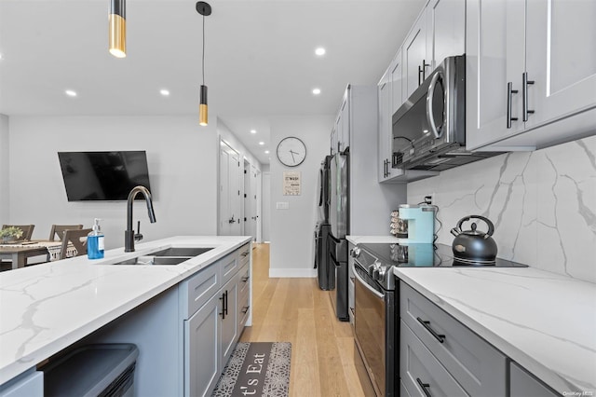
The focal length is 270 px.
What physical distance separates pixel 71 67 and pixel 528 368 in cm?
432

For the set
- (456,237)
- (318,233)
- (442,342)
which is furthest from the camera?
(318,233)

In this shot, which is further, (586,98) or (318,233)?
(318,233)

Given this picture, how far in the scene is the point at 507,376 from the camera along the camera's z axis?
1.88 feet

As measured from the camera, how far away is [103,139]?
15.2 feet

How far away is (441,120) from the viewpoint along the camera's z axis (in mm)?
1286

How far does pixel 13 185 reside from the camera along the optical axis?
4.63m

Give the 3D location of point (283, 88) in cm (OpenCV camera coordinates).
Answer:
(-19, -143, 351)

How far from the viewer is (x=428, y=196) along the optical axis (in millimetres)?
2201

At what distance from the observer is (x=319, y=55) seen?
8.97 ft

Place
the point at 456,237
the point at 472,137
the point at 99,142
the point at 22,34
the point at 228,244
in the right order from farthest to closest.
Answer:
the point at 99,142
the point at 22,34
the point at 228,244
the point at 456,237
the point at 472,137

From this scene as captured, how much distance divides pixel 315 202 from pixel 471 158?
3073 mm

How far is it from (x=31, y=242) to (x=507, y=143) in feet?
16.5

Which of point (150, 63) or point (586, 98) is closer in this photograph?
point (586, 98)

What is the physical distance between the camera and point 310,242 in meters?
4.49

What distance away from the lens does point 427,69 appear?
5.09ft

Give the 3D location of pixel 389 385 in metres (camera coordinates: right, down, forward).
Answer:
(0.42, 0.86, 1.24)

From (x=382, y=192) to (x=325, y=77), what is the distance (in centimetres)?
158

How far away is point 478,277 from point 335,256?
1940 millimetres

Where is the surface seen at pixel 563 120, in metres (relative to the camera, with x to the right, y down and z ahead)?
(0.78, -0.23, 0.79)

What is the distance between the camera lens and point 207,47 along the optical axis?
2607 mm

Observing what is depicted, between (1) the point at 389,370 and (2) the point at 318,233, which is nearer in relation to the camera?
(1) the point at 389,370

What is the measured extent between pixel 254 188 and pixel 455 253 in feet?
22.9
